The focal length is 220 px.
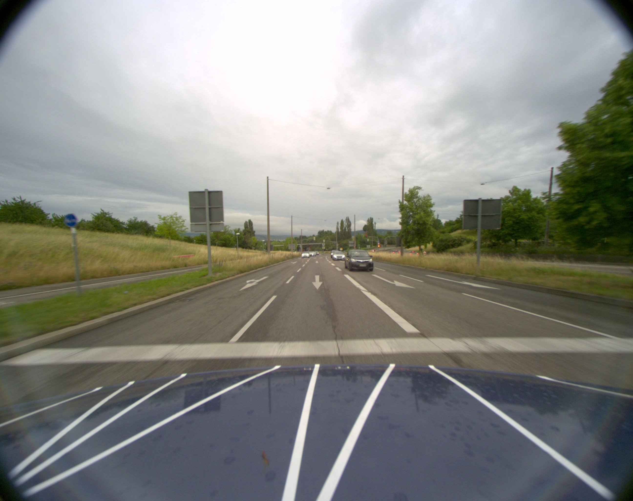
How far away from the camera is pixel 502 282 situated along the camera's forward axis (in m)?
10.4

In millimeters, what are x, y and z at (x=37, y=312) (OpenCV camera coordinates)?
(-7329, 1559, 5809)

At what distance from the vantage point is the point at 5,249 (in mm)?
12478

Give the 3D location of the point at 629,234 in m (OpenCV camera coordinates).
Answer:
(11.26, -0.67, 8.03)

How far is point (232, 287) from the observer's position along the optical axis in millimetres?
10397

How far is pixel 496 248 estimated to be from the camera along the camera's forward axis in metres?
39.3

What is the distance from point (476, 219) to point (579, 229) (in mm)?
4949

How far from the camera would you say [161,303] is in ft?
23.1

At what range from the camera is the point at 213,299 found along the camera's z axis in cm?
785

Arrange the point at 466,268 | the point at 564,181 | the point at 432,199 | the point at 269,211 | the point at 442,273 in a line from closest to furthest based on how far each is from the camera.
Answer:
the point at 564,181
the point at 466,268
the point at 442,273
the point at 432,199
the point at 269,211

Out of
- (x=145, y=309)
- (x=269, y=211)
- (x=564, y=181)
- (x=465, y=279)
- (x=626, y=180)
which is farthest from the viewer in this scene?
(x=269, y=211)

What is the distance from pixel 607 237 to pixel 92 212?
89792 millimetres

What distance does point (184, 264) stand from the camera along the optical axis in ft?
64.9

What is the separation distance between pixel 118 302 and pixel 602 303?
1474cm

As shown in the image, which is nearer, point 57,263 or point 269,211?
point 57,263

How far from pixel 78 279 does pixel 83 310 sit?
7150mm

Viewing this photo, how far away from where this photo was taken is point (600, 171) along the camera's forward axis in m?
7.36

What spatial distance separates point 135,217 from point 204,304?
86.1m

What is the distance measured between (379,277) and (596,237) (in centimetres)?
862

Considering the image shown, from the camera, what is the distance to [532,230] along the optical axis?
33.8 m

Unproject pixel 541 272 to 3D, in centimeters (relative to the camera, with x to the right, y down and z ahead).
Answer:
(1229, 109, 1220)

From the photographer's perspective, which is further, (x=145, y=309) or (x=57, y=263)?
(x=57, y=263)

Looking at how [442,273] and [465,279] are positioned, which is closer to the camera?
[465,279]
